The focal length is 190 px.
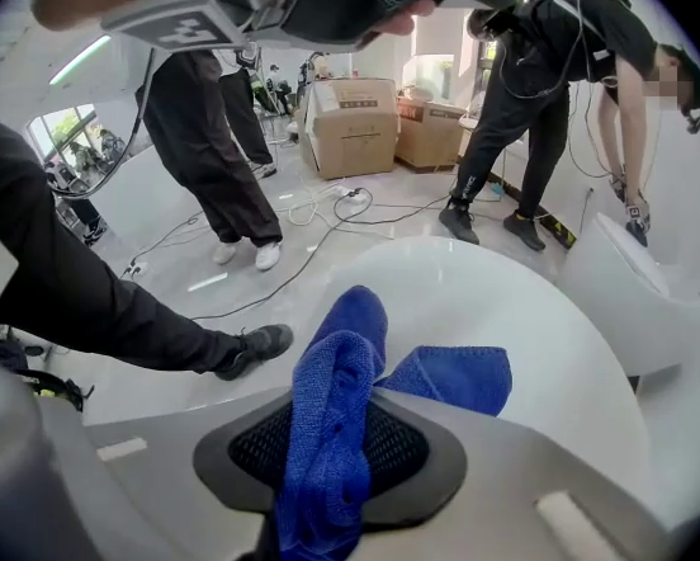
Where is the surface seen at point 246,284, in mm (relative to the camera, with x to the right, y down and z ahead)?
(-437, 17, 742)

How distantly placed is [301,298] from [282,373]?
280 mm

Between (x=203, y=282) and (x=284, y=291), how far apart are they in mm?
429

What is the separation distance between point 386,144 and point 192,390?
5.894 feet

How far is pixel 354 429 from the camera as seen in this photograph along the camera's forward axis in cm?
7.8

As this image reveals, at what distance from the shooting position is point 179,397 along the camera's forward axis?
445 millimetres

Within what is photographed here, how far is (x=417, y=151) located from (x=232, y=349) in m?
1.71

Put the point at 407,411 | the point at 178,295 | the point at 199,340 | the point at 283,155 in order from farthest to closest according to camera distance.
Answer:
the point at 283,155 > the point at 178,295 > the point at 199,340 > the point at 407,411

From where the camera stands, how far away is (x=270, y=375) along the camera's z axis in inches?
20.73

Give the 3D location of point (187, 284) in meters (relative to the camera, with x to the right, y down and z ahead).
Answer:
(-0.784, 0.016, 0.739)

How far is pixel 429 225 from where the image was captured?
1.00 metres

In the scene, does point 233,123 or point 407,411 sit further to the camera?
point 233,123

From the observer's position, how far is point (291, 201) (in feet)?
3.79

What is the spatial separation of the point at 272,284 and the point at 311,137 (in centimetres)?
104.7

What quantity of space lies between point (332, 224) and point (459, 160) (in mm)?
1662

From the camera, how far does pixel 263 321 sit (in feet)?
2.11

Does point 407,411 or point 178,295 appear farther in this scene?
point 178,295

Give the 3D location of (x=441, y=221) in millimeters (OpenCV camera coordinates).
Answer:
(516, -329, 1007)

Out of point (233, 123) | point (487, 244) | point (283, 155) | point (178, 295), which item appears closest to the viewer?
point (178, 295)

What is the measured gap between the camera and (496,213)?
1.14 metres

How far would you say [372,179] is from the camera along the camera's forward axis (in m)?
1.37

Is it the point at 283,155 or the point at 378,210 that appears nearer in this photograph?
the point at 378,210

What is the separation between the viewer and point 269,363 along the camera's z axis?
548mm
